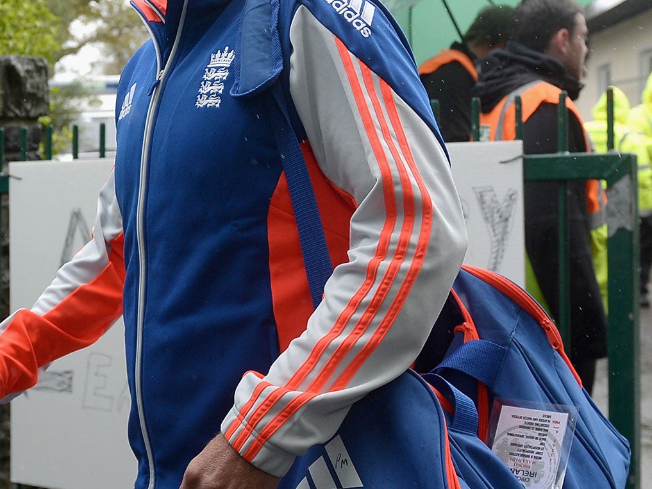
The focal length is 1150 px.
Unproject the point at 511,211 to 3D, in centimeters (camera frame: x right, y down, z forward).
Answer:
(53, -9, 332)

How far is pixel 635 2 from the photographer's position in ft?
59.4

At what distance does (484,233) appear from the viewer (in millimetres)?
3342

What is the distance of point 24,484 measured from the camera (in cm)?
447

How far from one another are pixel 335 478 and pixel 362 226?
1.12 feet

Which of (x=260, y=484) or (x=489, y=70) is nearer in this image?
(x=260, y=484)

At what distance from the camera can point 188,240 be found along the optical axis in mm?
1774

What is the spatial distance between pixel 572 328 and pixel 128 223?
2.21 metres

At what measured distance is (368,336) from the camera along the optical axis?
4.92ft

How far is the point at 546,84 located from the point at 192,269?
255 cm

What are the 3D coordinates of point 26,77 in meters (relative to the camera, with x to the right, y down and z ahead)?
(-1.39, -0.78, 5.28)

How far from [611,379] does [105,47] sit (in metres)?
24.8

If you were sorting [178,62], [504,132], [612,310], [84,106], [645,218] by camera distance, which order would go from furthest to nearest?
[84,106]
[645,218]
[504,132]
[612,310]
[178,62]

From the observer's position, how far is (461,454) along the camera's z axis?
1.59 meters

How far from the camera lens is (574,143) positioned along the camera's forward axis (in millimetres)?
3929

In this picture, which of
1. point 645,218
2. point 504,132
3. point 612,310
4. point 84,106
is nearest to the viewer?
point 612,310

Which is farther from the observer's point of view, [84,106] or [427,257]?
[84,106]

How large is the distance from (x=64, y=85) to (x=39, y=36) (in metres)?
8.30

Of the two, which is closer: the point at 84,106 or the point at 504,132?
the point at 504,132

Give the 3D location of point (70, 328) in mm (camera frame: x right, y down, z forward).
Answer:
(-502, 166, 2244)

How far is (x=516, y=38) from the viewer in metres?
4.30

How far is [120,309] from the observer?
2.33m

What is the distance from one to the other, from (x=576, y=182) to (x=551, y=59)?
1.90 feet
